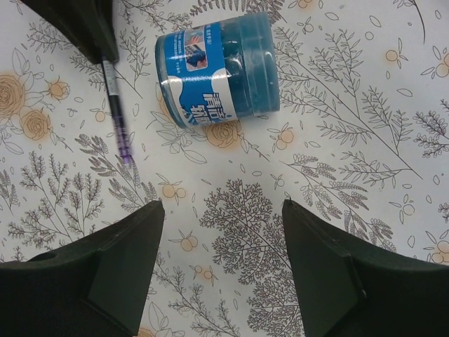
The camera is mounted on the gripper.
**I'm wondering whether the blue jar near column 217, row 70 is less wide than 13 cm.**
Yes

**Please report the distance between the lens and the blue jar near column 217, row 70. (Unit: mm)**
The camera is separated from the blue jar near column 217, row 70 by 160 mm.

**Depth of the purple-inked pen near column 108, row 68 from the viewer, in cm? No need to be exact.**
The range from the camera to the purple-inked pen near column 108, row 68 is 23 cm.

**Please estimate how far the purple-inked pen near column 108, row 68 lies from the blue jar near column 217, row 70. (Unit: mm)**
Measured point to point, the purple-inked pen near column 108, row 68 and the blue jar near column 217, row 70 are 119 mm apart.

